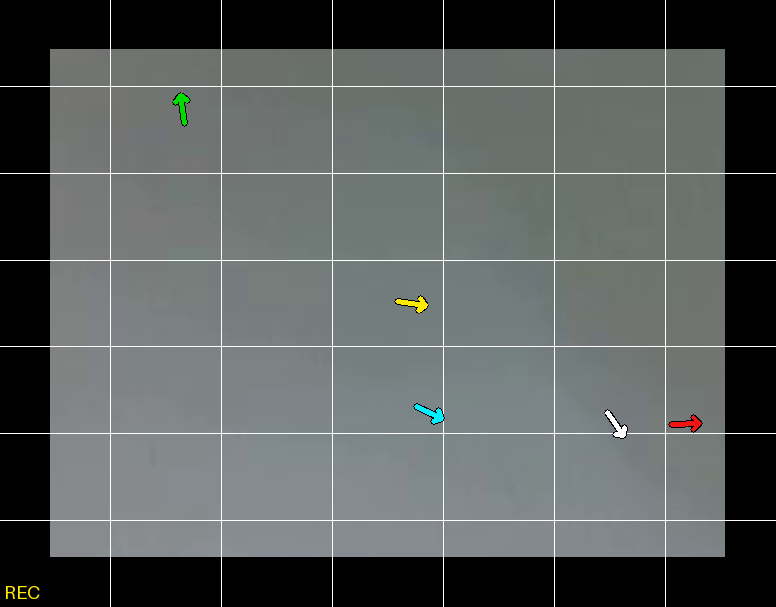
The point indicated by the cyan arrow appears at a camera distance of 0.235 m.
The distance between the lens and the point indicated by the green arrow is 0.228 m.
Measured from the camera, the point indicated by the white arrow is 0.231 m away.
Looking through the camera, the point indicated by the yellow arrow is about 0.231 m away.
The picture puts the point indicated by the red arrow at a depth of 0.230 m.
